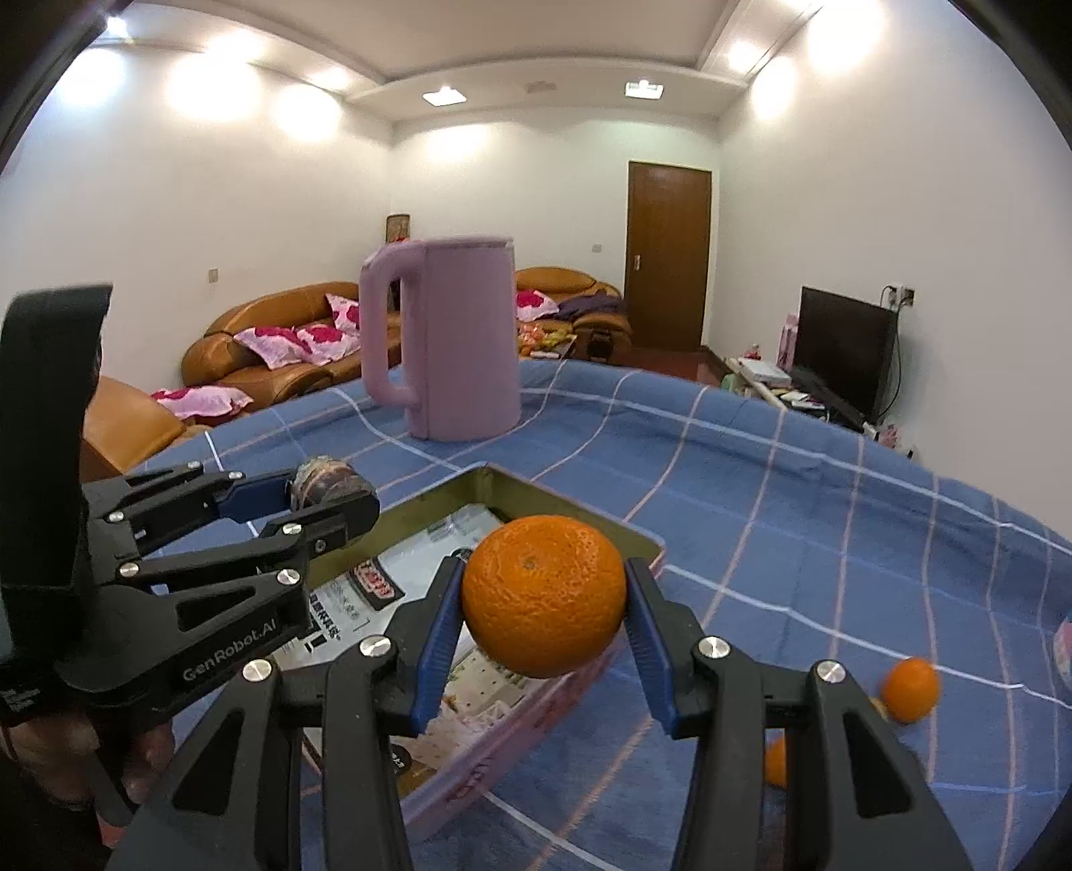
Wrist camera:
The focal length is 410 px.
Q1. With a gradient filter shading the lower part of the frame, which of the tall pink kettle @ (459, 391) or the large orange @ (545, 581) receives heavier shading?
A1. the large orange

Q2. Treated as a south-up map, would the large orange @ (545, 581) lie to the north of the tall pink kettle @ (459, 391)?
A2. yes

Q3. Holding which one near the lens would still let the robot see more of the scene, the tall pink kettle @ (459, 391) or the large orange @ (545, 581)?
A3. the large orange

